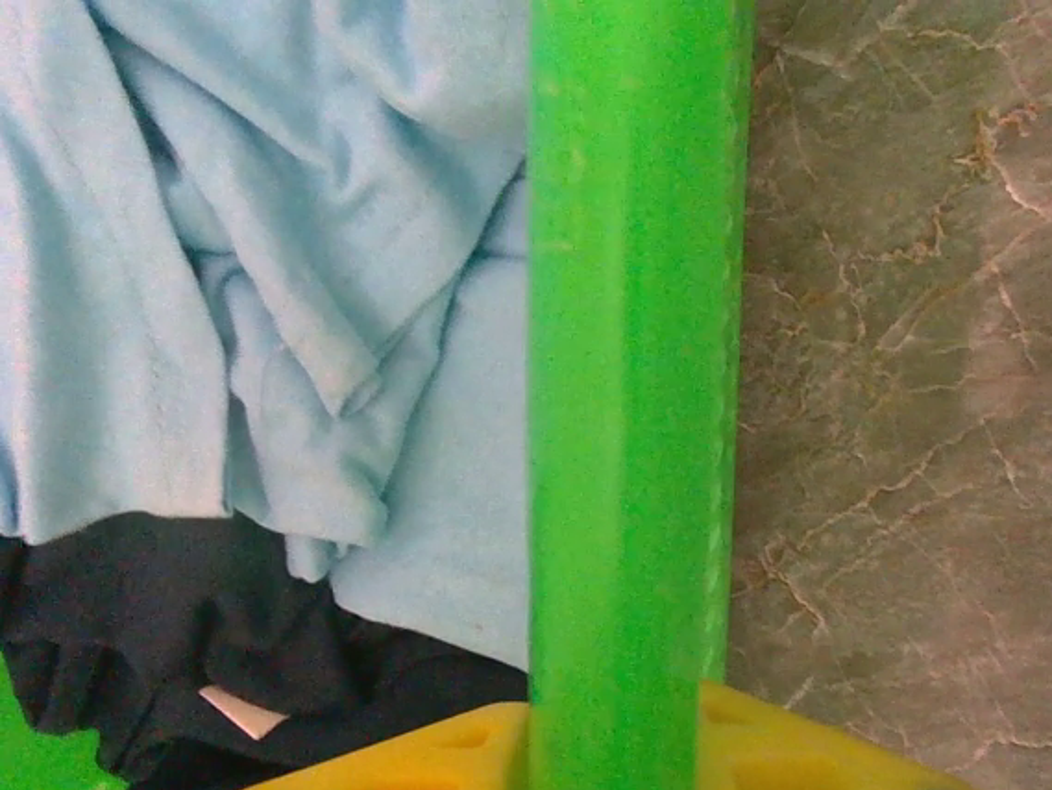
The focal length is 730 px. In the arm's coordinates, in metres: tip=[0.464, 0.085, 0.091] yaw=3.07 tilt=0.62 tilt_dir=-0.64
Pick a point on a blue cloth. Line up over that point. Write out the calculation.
Blue cloth: at (252, 189)
Spot straight below the gripper: (773, 564)
Gap right in the picture ≈ -0.096 m
Gap up in the picture ≈ 0.081 m
Picture right, in the arm's axes = (cos(yaw), sin(yaw)) = (cos(3.07), sin(3.07)) = (-0.997, 0.072)
Picture up, in the arm's axes = (-sin(yaw), cos(yaw)) = (-0.072, -0.997)
Move = gap right * picture right + gap up * picture up = -0.096 * (-0.997, 0.072) + 0.081 * (-0.072, -0.997) = (0.090, -0.088) m
New position = tip + move = (0.464, 0.085) + (0.090, -0.088) = (0.554, -0.003) m
Length of the move = sqrt(0.090^2 + (-0.088)^2) = 0.126 m
Lined up already (within 0.02 m)? 0.126 >= 0.02, so no
